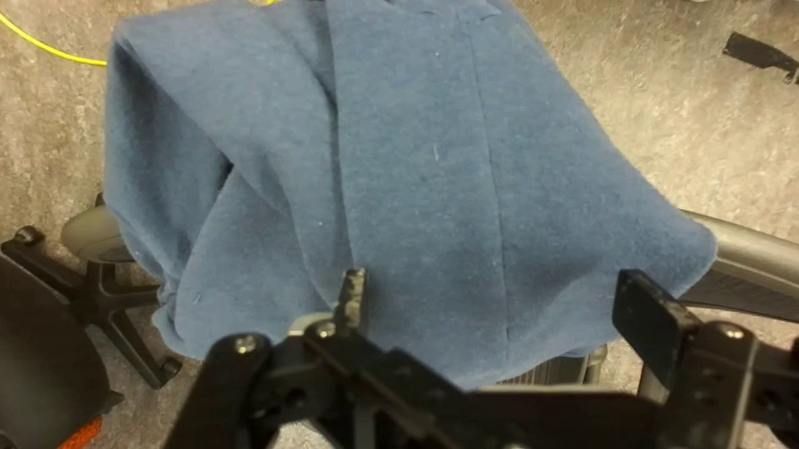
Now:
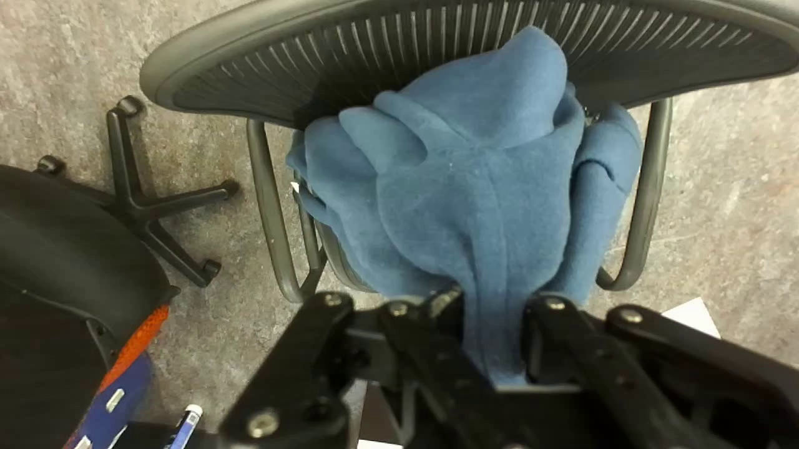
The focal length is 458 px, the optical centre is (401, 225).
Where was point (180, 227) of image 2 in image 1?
[147, 318]
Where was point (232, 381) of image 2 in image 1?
out of view
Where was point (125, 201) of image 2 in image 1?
[93, 285]
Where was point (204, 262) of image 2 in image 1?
[164, 360]
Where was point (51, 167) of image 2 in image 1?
[28, 238]
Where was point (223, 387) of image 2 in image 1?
out of view
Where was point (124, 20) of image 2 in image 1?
hidden
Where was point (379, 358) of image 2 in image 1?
on the gripper
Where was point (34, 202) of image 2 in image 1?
out of view
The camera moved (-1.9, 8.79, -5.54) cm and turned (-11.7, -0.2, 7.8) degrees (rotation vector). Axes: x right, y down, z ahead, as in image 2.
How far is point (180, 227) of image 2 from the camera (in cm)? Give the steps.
Same point in image 1: (147, 318)
Lens distortion: small
Without the rotation = (147, 318) rotated by (11.7, 0.2, -7.8) degrees = (164, 256)
Disparity in y = 256 - 227 = 29 px
Pixels from centre = 256 - 225 = 31 px
Depth = (focal length * move down - pixels from centre * move ahead) / disparity = (458 * 8.79 - 31 * (-5.54)) / 29 = (4025.82 - (-171.74)) / 29 = 4197.56 / 29 = 144.7 cm
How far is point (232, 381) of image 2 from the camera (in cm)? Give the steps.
Same point in image 1: out of view, so can't triangulate
Depth ≈ 174.8 cm
